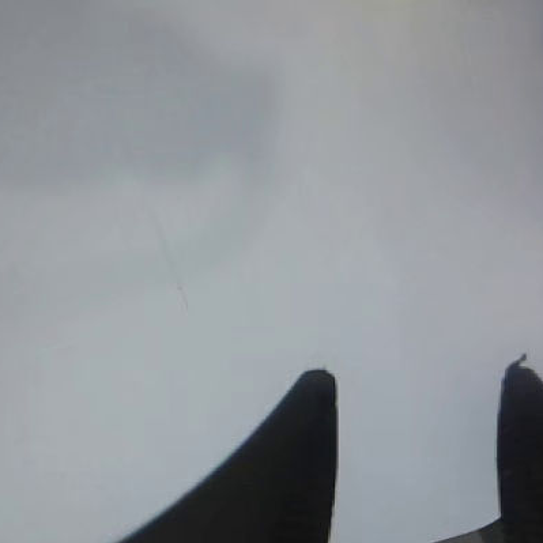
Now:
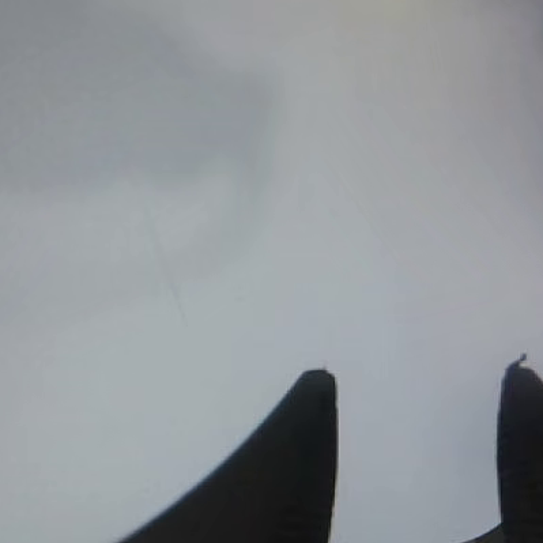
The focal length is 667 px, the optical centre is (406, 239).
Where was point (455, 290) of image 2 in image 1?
[459, 282]
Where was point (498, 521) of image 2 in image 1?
[499, 516]
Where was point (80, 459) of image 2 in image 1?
[85, 451]
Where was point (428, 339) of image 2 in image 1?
[431, 331]
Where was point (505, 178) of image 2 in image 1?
[509, 170]
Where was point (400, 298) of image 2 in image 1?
[404, 290]
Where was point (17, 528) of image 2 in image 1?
[21, 520]
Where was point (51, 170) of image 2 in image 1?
[53, 162]
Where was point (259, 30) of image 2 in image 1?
[261, 20]
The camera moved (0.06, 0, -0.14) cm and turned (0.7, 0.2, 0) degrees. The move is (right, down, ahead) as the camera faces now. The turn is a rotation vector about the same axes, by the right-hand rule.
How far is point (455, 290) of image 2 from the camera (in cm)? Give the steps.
In image 1: (459, 282)
Lens distortion: small
Without the rotation = (459, 282) rotated by (-0.7, -0.2, 0) degrees = (457, 290)
Disparity in x = 457 - 455 = 2 px, too small to triangulate
Depth ≈ 31.3 cm
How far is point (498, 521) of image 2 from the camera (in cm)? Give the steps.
In image 1: (499, 516)
Lens distortion: small
Without the rotation = (499, 516) rotated by (-0.7, -0.2, 0) degrees = (497, 525)
Disparity in y = 525 - 521 = 4 px, too small to triangulate
Depth ≈ 33.4 cm
